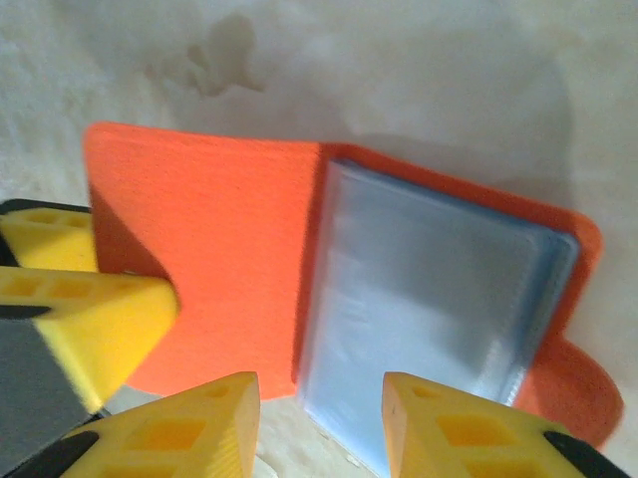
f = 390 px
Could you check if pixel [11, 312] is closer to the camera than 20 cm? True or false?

true

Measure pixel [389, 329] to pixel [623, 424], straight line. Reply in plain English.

About 6.1 cm, straight-line.

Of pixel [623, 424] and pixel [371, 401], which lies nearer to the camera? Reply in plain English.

It's pixel [623, 424].

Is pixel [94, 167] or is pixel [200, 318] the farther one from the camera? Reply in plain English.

Probably pixel [200, 318].

